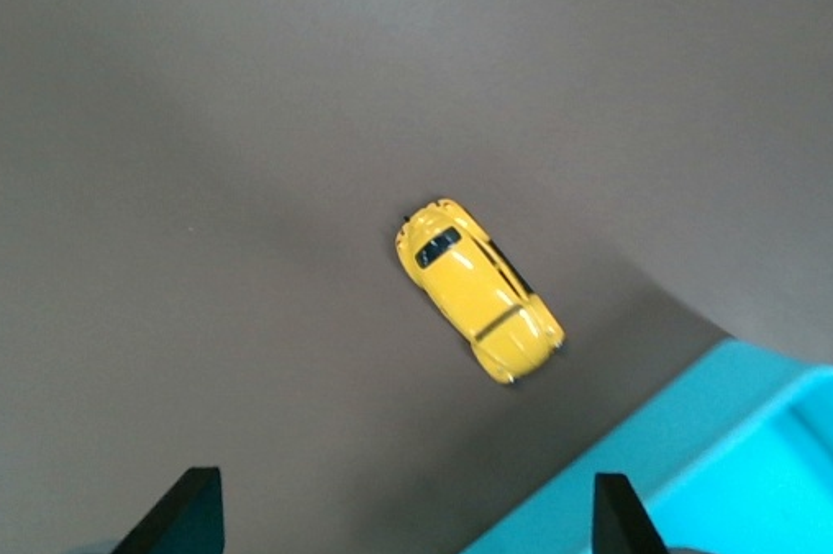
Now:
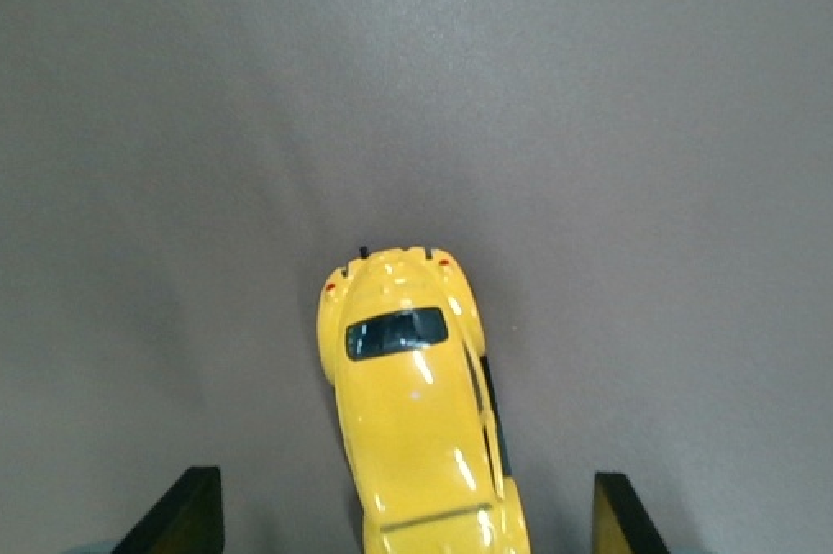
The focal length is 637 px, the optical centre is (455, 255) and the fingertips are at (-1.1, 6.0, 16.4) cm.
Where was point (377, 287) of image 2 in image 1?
[420, 231]
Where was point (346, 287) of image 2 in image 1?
[406, 239]
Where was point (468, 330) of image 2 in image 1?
[471, 230]
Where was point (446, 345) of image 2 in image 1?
[463, 241]
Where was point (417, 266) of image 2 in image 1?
[434, 212]
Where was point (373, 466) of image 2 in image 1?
[460, 314]
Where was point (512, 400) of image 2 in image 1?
[515, 254]
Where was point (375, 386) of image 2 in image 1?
[441, 276]
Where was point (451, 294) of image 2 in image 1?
[456, 217]
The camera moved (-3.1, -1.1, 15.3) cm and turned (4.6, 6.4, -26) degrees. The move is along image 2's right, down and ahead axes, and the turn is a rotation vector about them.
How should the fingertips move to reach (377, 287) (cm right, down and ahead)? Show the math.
Same point in image 1: (420, 231)
Lens distortion: small
With the camera's turn undone = (420, 231) rotated by (-4.6, -6.4, 26) degrees = (353, 251)
Parallax in y = 251 - 287 = -36 px
Pixels from centre = 251 - 255 = -4 px
Depth = (focal length * move down - pixels from centre * move ahead) / parallax = (637 * (-1.1) - (-4) * 15.3) / (-36) = (-700.7 - (-61.2)) / (-36) = -639.5 / (-36) = 17.8 cm
Right of the camera = (x - centre x) * depth / focal length = (377 - 455) * 17.8 / 637 = -2.2 cm
Down from the camera = (y - centre y) * depth / focal length = (287 - 255) * 17.8 / 637 = 0.9 cm
Offset = (right, down, depth) - fingertips = (-2.2, 0.9, 17.8) - (-1.1, 6.0, 16.4) = (-1.1, -5.1, 1.4) cm
Between the fingers? no
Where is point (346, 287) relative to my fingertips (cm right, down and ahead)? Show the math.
Same point in image 1: (406, 239)
Lens distortion: small
With the camera's turn undone = (406, 239) rotated by (-4.6, -6.4, 26) degrees = (337, 252)
Parallax in y = 252 - 287 = -35 px
Pixels from centre = 252 - 255 = -3 px
Depth = (focal length * move down - pixels from centre * move ahead) / parallax = (637 * (-1.1) - (-3) * 15.3) / (-35) = (-700.7 - (-45.9)) / (-35) = -654.8 / (-35) = 18.7 cm
Right of the camera = (x - centre x) * depth / focal length = (346 - 455) * 18.7 / 637 = -3.2 cm
Down from the camera = (y - centre y) * depth / focal length = (287 - 255) * 18.7 / 637 = 0.9 cm
Offset = (right, down, depth) - fingertips = (-3.2, 0.9, 18.7) - (-1.1, 6.0, 16.4) = (-2.1, -5.1, 2.3) cm
Between the fingers? no
